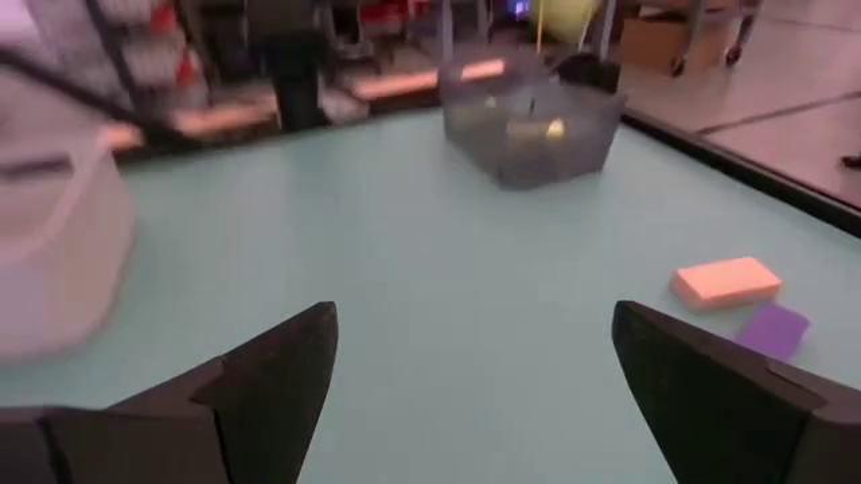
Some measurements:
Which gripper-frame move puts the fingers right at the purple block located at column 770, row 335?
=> The move is 18.8 cm to the right, 8.3 cm down and 12.2 cm forward.
